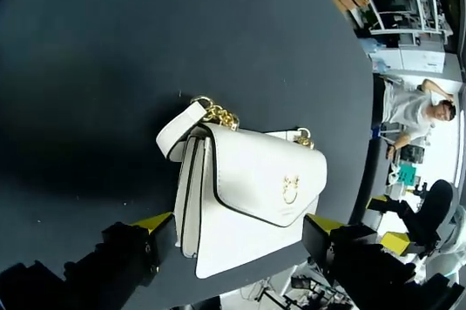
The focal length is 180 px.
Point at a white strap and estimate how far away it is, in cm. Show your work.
Location: (174, 132)
Endpoints: (165, 156), (193, 103)
Size in pixels = √((193 − 165)² + (156 − 103)²) = 60 px
True size ≈ 5.2 cm
Distance = focal length × true size / size in pixels = 180 × 5.2 / 60 = 15.6 cm
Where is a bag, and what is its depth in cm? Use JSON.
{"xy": [250, 185], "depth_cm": 16.2}
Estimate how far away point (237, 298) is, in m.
1.622
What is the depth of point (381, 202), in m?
0.250
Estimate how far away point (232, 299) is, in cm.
157.6
